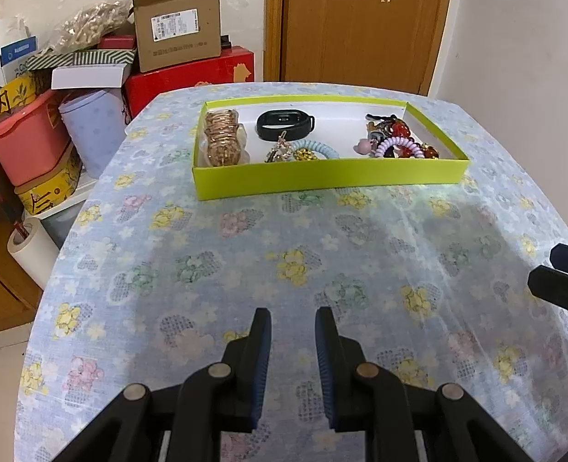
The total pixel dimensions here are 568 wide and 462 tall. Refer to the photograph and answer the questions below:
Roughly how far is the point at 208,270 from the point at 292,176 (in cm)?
10.4

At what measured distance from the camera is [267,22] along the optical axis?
0.793 m

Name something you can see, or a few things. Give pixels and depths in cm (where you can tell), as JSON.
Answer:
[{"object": "flowered blue tablecloth", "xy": [213, 249], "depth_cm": 20.0}, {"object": "black smart wristband", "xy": [286, 125]}, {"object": "lilac coiled hair tie", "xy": [396, 147]}, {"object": "small glittering trinket", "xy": [281, 152], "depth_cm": 26.5}, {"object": "pale blue coiled hair tie", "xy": [318, 150]}, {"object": "shallow lime-green cardboard tray", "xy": [323, 180], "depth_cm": 24.1}]

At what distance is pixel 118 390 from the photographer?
125 mm

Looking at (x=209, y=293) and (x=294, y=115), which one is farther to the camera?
(x=294, y=115)

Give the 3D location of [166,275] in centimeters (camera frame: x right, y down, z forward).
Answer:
(-8.2, 3.0, 18.3)

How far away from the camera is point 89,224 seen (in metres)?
0.214

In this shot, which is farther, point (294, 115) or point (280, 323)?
point (294, 115)

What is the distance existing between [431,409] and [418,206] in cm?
21.2

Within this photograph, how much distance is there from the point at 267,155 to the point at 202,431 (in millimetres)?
244

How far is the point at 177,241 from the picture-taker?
20.4cm

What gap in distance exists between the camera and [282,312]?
0.551 feet

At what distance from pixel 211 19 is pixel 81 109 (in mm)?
429

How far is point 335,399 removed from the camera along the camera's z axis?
6.7 cm

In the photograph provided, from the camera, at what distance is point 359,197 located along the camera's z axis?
0.245 m

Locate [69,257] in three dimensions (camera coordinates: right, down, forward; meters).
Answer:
(-0.182, 0.020, 0.188)

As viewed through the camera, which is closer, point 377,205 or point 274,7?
point 377,205

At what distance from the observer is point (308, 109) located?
33.9 centimetres
